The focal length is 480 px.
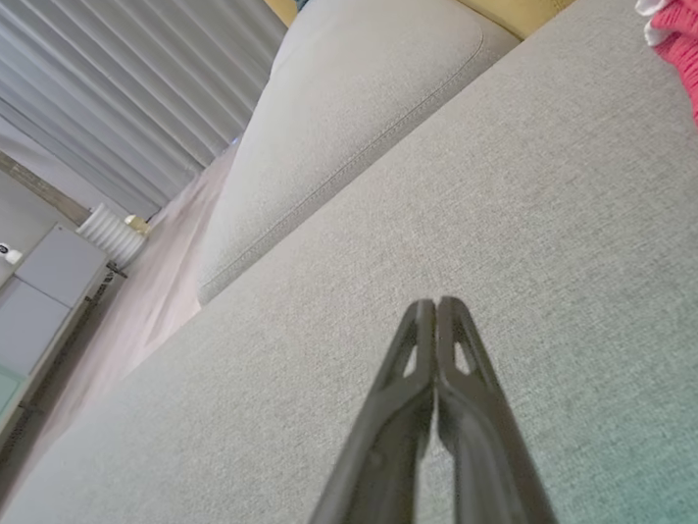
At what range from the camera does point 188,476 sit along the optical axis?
0.909 feet

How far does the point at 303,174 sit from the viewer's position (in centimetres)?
64.0

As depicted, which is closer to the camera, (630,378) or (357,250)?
(630,378)

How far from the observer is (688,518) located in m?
0.104

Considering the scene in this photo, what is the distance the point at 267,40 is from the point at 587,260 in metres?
3.767

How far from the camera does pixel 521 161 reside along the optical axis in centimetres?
23.3

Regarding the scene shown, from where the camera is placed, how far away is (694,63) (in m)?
0.153

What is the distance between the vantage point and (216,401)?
12.11 inches

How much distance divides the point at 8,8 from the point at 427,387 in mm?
4331

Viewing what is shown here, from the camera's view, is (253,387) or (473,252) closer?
(473,252)

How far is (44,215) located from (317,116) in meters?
3.439

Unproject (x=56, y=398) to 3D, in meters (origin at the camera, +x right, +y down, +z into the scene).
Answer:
(-1.387, 0.659, 2.525)

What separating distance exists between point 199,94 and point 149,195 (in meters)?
0.947

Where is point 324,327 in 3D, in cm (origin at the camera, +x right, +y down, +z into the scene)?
(-1.3, 3.6, 27.0)

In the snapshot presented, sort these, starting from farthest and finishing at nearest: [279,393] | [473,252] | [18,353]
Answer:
[18,353]
[279,393]
[473,252]

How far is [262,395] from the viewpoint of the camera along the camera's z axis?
272mm

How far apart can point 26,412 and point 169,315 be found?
40.75 inches

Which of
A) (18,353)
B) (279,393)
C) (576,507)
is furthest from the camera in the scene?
(18,353)

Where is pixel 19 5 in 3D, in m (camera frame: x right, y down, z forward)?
(-2.092, -1.640, 3.425)

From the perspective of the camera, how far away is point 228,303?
42.4 cm

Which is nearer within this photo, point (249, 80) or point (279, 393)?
point (279, 393)

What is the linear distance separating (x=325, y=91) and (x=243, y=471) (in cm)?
61.0

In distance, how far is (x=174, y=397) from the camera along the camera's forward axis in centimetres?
36.5
